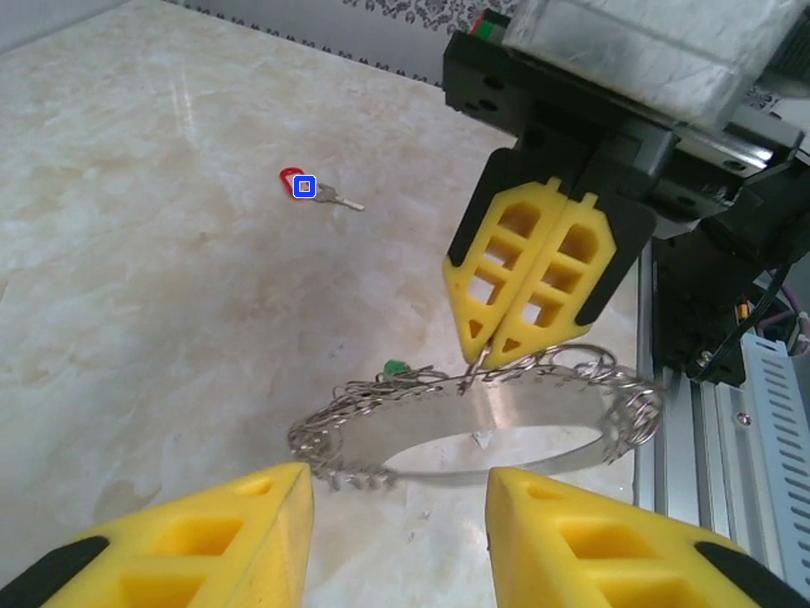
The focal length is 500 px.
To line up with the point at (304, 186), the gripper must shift left.
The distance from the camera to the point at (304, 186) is 18.2 inches.
